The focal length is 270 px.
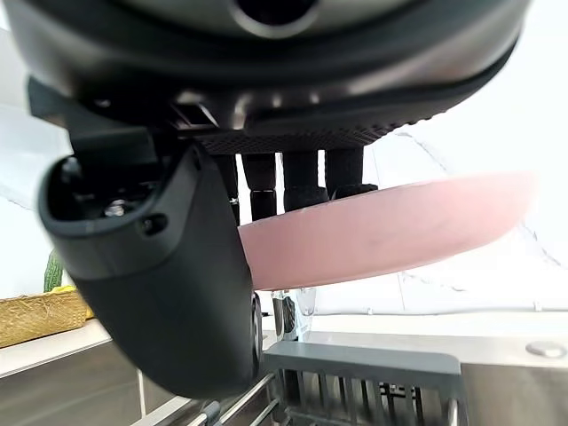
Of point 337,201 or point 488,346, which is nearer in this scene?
point 337,201

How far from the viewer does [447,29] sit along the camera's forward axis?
0.137 ft

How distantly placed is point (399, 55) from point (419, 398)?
0.280 m

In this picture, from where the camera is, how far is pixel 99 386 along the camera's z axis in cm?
54.1

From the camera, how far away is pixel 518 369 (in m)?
0.223

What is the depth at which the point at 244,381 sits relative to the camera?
6.9 cm

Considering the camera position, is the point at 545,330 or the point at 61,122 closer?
the point at 61,122

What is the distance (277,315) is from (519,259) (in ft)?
1.060

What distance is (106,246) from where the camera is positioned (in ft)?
0.139

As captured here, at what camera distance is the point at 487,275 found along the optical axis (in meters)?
0.363

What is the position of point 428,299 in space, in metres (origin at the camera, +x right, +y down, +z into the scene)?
(0.205, 0.121, 0.399)

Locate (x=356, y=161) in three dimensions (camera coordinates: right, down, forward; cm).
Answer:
(2.6, -2.2, 10.7)

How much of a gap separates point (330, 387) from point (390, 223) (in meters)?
0.272

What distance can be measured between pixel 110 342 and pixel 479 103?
31.19 inches

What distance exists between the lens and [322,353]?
0.973 feet

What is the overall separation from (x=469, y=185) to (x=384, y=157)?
1.275 feet

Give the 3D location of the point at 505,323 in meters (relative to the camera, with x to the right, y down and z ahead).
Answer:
(0.278, 0.136, 0.346)

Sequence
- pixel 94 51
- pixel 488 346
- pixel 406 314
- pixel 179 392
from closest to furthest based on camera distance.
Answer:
pixel 94 51 < pixel 179 392 < pixel 488 346 < pixel 406 314

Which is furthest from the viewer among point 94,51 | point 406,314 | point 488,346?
point 406,314

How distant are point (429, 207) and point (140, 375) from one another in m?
0.742

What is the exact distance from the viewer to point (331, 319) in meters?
0.450

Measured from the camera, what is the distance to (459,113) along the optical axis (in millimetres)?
381

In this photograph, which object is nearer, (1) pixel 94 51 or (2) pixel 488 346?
(1) pixel 94 51
